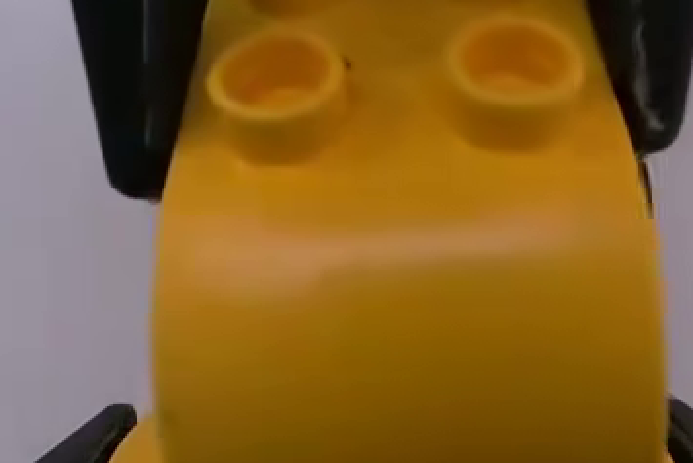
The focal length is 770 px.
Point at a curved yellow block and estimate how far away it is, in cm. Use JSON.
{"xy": [408, 331], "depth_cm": 5.2}
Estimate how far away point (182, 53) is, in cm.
6.1
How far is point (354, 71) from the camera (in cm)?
6.3
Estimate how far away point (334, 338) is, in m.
0.052
